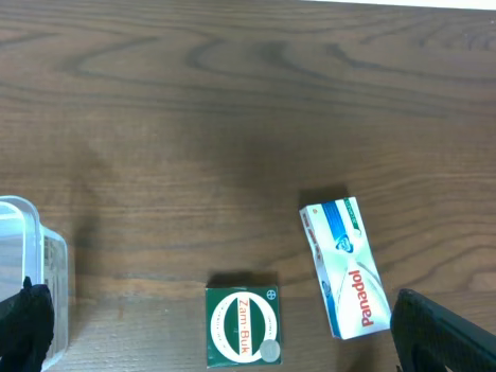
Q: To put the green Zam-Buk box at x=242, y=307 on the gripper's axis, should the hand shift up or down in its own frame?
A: down
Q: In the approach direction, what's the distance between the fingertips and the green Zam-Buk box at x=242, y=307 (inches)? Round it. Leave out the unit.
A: 6
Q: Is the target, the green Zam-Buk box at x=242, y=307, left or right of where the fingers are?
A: right
